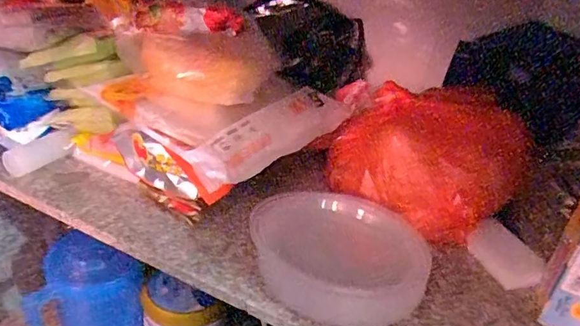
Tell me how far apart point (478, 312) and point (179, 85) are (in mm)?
403

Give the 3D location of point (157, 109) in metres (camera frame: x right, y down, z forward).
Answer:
(-0.151, -0.061, 0.533)

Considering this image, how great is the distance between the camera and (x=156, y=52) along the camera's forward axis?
1.825 feet

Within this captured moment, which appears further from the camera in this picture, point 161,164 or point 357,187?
point 357,187

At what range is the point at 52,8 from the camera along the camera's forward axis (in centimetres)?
57.7

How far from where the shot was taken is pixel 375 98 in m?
0.641

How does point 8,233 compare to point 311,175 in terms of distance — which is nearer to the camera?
point 311,175

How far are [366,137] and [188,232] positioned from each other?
258 mm

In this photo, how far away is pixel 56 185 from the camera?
58.9cm

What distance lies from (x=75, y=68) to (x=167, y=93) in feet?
0.510

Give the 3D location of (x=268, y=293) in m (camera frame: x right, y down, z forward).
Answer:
(-0.022, 0.130, 0.467)

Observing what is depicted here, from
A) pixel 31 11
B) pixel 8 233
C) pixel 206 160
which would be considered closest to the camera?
pixel 206 160

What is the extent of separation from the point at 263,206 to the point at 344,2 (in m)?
0.716

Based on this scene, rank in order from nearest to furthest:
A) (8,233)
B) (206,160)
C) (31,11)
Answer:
(206,160) < (31,11) < (8,233)

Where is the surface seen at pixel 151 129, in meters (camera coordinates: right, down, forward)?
(-0.155, -0.037, 0.525)

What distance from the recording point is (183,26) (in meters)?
0.579

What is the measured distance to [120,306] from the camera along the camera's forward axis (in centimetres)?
69.9

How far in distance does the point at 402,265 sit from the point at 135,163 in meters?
0.342

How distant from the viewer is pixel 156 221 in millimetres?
557

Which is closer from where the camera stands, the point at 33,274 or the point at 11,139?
the point at 11,139

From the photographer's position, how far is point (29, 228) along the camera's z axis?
32.53 inches

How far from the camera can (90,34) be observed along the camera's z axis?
23.52 inches

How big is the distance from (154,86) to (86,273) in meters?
0.313
